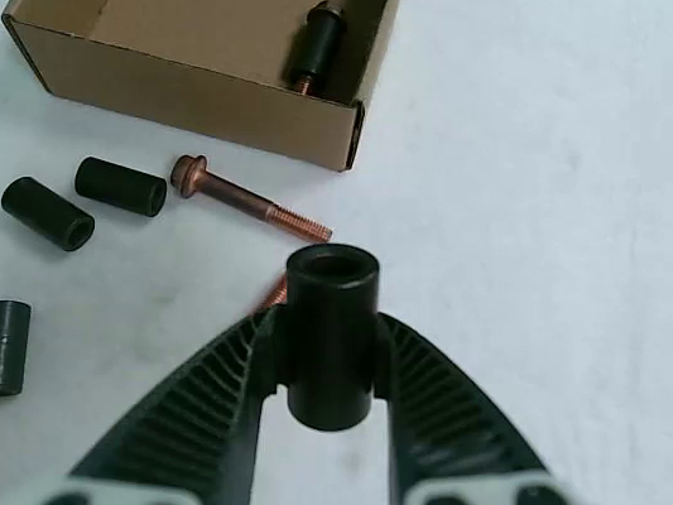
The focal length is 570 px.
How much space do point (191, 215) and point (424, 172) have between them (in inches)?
4.40

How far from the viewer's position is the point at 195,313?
0.792 ft

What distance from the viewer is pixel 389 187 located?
0.886 feet

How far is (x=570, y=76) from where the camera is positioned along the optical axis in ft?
0.99

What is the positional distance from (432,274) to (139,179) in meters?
0.13

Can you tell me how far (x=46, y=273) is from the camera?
244 mm

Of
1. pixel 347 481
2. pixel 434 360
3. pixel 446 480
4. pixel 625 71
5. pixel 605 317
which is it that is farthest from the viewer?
pixel 625 71

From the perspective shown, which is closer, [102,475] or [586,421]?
[102,475]

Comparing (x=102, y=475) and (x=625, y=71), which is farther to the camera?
(x=625, y=71)

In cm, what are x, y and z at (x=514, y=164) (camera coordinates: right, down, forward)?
(8.8, -4.3, 27.9)

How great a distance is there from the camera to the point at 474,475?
83 millimetres

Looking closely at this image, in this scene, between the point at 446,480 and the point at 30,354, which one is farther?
the point at 30,354

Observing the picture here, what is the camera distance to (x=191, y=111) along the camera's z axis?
258 mm

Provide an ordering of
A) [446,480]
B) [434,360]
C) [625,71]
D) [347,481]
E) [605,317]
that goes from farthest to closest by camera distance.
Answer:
[625,71] > [605,317] > [347,481] > [434,360] > [446,480]

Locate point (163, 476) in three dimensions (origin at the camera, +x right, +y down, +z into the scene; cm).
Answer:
(-2.5, 3.2, 8.4)

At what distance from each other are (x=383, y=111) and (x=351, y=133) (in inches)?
2.01

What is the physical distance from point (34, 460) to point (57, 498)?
0.543 ft

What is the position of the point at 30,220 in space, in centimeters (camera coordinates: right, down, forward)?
(-12.6, -1.3, 23.8)

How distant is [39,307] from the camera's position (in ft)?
0.78

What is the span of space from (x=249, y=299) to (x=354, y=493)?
0.09 meters

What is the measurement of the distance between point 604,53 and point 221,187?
220 millimetres

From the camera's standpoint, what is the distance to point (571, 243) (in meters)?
0.27

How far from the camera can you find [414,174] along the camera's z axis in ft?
0.90
